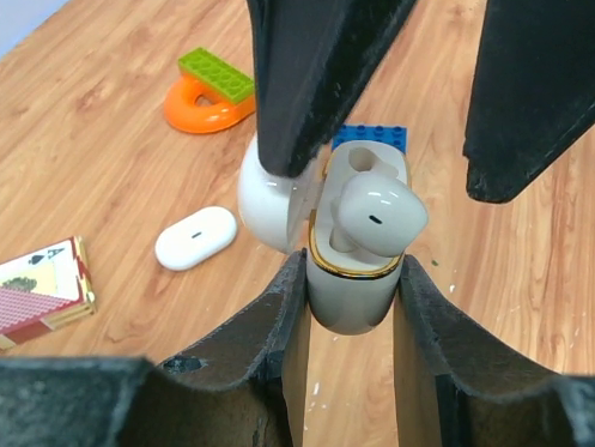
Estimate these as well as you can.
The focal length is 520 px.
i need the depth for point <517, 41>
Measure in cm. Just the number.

10.3

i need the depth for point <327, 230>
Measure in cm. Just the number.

11.1

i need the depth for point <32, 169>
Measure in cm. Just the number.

52.6

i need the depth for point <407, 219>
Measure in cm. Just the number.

9.6

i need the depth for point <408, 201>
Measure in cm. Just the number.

9.6

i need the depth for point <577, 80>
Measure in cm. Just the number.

9.4

